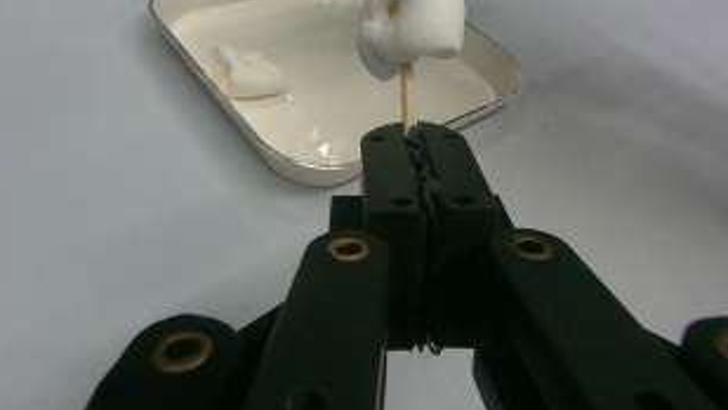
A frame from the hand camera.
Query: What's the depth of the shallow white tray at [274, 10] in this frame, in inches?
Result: Around 11 in
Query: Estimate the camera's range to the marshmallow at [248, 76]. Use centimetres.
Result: Around 22 cm
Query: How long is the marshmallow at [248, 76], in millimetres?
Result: Around 34 mm
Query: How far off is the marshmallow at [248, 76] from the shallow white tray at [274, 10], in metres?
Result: Around 0.08 m
